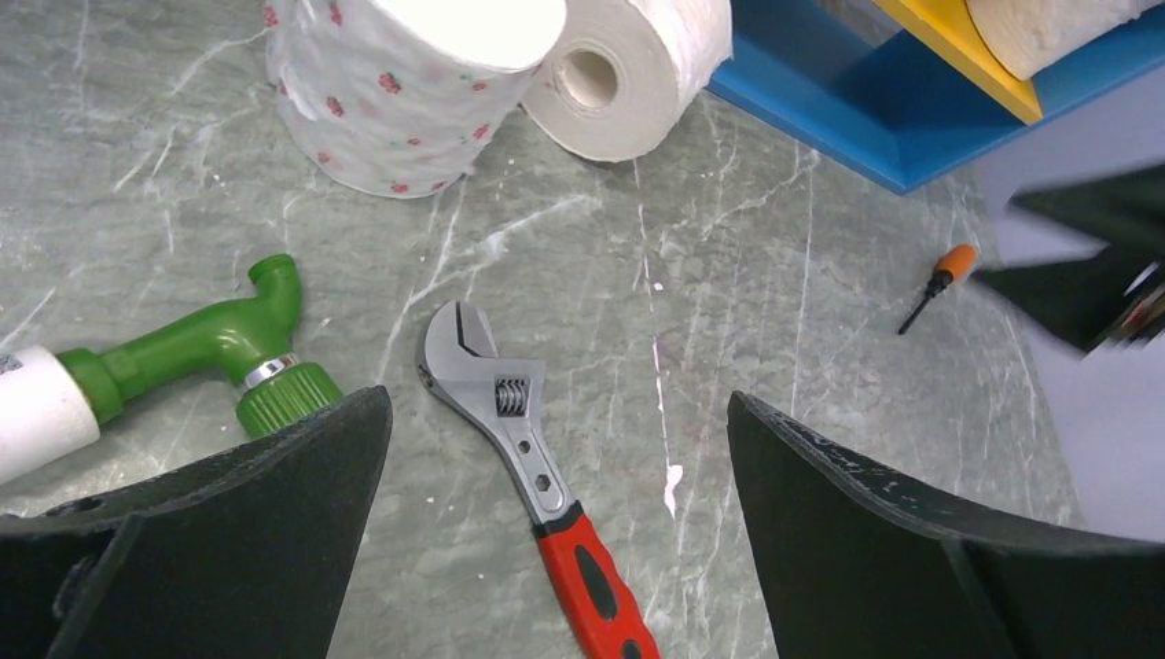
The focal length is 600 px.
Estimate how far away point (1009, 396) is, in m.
0.650
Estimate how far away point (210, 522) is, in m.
0.076
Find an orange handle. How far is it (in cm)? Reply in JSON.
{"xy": [596, 597], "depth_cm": 29.8}
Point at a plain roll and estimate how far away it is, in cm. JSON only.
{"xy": [1033, 30], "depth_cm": 48.7}
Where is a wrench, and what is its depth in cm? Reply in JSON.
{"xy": [487, 385], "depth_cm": 30.2}
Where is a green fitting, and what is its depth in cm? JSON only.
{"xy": [232, 335], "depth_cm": 23.5}
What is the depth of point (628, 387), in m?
0.369
